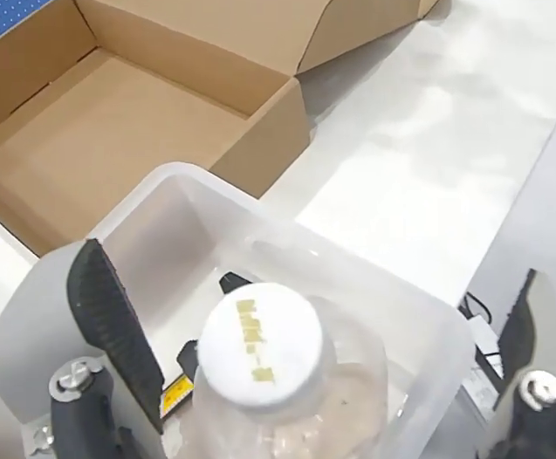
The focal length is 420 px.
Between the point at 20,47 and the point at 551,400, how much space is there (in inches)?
21.83

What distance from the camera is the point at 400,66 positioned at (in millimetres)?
411

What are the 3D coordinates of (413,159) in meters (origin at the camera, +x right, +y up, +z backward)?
(0.114, 0.060, -0.347)

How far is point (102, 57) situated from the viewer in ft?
1.691

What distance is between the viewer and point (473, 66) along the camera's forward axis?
0.393 m

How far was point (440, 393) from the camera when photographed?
161 mm

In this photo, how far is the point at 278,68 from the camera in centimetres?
33.7

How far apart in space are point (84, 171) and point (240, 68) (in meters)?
0.176

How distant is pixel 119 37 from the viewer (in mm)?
478

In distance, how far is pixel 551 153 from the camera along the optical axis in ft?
3.889

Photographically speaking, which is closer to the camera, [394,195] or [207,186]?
[207,186]

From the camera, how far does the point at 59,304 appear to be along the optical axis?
0.098 meters

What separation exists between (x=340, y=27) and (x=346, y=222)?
0.518 ft

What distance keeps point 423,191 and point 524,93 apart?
5.80 inches

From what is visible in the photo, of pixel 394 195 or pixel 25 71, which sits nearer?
pixel 394 195

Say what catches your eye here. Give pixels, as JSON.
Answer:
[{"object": "white cap", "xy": [260, 351]}]

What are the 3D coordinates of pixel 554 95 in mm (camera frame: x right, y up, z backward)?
(250, 123, -353)

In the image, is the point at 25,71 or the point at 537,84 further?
the point at 25,71
